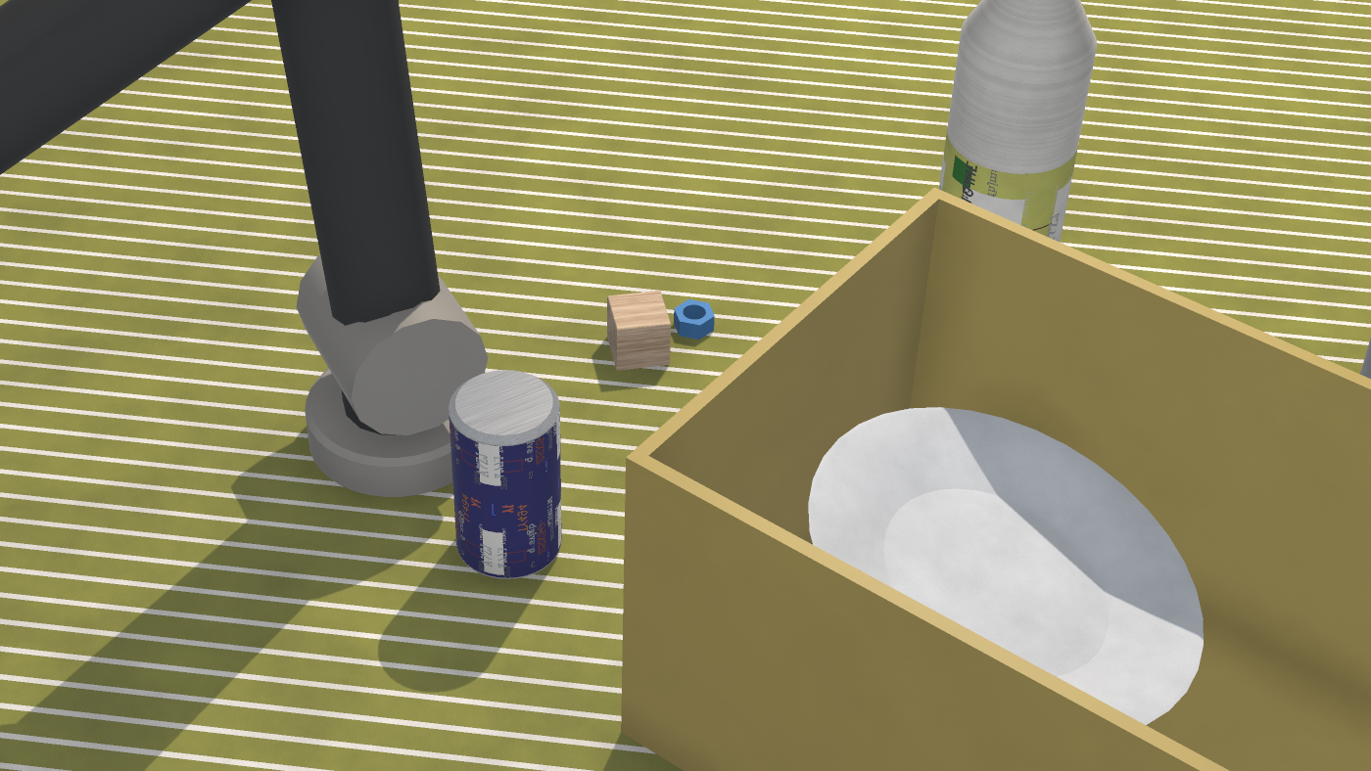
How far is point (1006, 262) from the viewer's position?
4.044 ft

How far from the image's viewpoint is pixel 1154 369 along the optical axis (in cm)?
120.7

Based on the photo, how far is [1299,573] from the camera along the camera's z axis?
4.009 feet

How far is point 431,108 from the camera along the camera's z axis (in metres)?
1.680

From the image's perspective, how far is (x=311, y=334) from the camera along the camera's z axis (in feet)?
4.353

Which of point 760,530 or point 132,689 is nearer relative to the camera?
point 760,530

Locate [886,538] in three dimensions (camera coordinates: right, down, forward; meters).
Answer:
(0.113, 0.086, 1.167)

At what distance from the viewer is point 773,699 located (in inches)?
43.20

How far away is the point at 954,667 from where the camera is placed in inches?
39.04

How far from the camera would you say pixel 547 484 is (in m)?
1.255

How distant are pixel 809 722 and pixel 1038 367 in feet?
0.968

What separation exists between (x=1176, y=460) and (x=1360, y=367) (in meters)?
0.311

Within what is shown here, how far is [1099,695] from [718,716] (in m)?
0.206

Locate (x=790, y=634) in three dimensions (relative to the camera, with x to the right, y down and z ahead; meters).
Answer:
(0.053, 0.126, 1.057)

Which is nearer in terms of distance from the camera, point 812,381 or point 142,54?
point 142,54

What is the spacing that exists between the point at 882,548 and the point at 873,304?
153mm

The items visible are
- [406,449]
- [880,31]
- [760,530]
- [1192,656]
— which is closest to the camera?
[760,530]

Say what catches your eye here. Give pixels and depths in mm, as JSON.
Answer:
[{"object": "plate", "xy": [1016, 549], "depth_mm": 1193}, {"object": "block", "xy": [638, 330], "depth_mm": 1426}]
